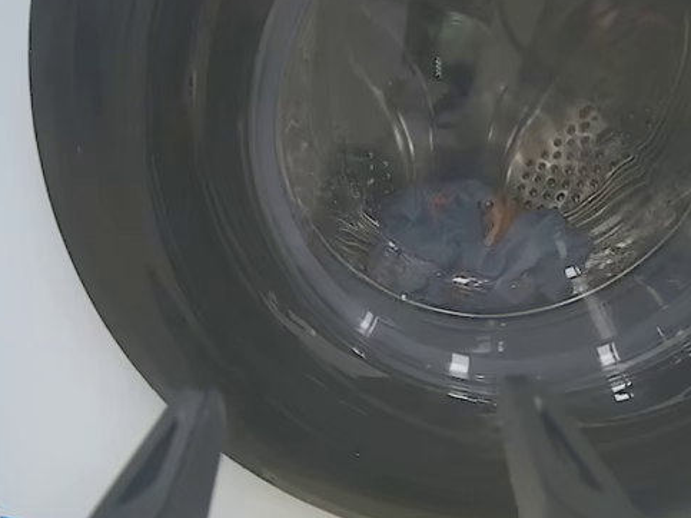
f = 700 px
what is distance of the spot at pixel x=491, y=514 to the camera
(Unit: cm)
~40.0 centimeters
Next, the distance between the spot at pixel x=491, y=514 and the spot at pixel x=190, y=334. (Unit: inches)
~7.9 inches
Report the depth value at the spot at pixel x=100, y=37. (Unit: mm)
~301 millimeters
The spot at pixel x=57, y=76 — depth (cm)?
~30.4 centimeters
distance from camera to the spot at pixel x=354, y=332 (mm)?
~402 millimeters
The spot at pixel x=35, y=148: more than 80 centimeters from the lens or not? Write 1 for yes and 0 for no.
0
